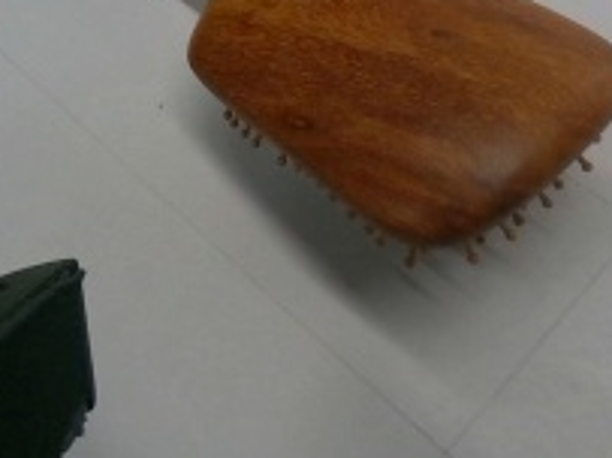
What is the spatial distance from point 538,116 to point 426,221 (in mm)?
38

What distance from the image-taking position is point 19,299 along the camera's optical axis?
8.0 cm

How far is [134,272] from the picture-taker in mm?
220

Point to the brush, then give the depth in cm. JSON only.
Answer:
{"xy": [408, 70], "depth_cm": 17.2}

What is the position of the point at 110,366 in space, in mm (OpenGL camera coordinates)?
(-60, -43, -207)

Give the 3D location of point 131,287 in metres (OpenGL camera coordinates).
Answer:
(-0.057, -0.019, -0.218)

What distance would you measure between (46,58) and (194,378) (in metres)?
0.150

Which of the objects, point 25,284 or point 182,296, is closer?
point 25,284

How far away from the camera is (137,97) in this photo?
0.254 m

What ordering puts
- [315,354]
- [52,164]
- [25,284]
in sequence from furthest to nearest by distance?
[52,164]
[315,354]
[25,284]

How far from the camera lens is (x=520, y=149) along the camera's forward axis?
0.506ft

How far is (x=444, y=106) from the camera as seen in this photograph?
6.41 inches

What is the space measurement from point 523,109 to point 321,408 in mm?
100

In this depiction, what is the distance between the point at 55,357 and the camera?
0.083m

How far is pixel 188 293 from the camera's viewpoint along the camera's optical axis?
0.214 m

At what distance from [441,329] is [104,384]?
0.105 meters

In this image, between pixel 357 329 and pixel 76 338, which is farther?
pixel 357 329

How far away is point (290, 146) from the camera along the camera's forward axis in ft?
0.596
